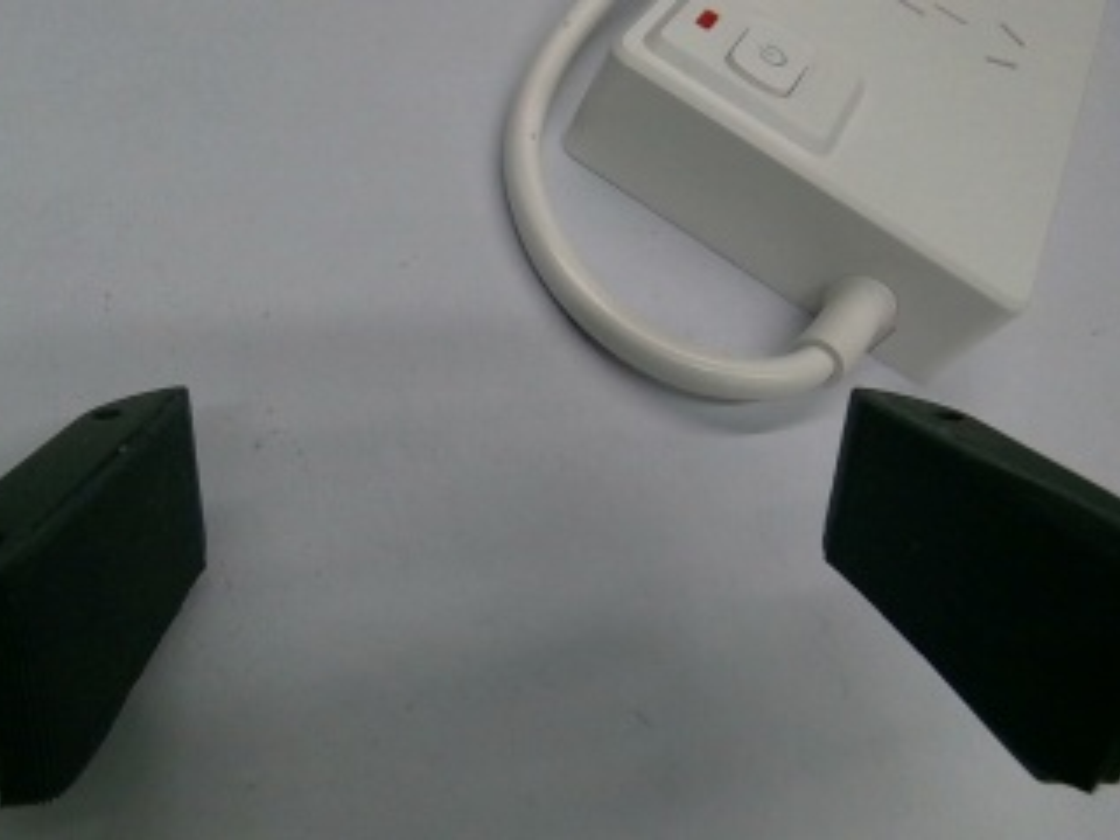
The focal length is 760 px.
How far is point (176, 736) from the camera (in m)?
0.093
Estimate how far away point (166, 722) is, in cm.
9.3
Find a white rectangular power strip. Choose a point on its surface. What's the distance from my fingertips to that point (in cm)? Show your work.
Where the fingertips would meet: at (533, 434), depth ≈ 11.2 cm
White rectangular power strip: at (838, 134), depth ≈ 13.9 cm
Ahead = object depth − fingertip depth = 13.9 − 11.2 = 2.7 cm
Right of the fingertips ≈ 5.8 cm
Down from the fingertips ≈ -5.4 cm
Distance = √(ahead² + right² + down²) = √(2.7² + 5.8² + (-5.4)²) = 8.4 cm
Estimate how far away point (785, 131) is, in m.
0.136
